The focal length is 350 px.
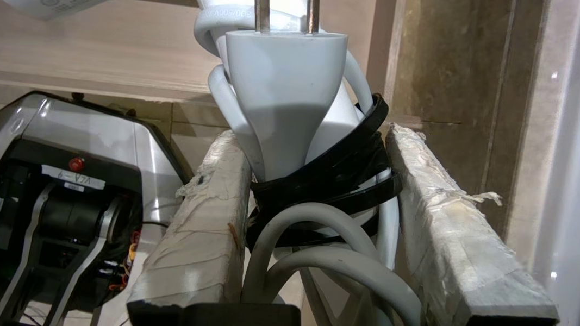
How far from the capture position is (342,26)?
0.718m

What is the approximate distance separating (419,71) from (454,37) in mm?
131

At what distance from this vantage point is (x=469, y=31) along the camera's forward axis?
0.583 m

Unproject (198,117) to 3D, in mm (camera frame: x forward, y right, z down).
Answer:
(972, -255, -126)

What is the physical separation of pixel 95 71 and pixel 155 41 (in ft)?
0.427

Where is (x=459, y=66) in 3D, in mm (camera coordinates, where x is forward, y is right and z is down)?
(608, 295, -169)

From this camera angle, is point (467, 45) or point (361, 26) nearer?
point (467, 45)

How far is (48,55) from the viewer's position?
0.669 metres

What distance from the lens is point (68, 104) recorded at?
0.699 metres

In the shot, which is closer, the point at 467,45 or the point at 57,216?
the point at 467,45

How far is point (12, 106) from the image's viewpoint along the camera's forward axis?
692mm

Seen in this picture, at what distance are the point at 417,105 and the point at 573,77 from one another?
32.6 cm

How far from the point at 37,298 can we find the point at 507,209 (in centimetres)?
97.0

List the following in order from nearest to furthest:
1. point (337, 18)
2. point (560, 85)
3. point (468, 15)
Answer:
point (560, 85) < point (468, 15) < point (337, 18)

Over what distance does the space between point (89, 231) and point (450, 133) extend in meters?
0.794

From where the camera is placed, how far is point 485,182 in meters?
0.527

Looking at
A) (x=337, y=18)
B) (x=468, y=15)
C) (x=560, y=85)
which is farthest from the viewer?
(x=337, y=18)

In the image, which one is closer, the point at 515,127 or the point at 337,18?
the point at 515,127

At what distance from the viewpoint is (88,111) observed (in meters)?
0.704

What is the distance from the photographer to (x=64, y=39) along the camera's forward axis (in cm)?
66.8

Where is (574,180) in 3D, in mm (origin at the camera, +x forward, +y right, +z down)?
(453, 371, 23)

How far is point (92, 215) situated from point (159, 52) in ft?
1.315

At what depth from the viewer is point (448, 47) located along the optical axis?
644 millimetres
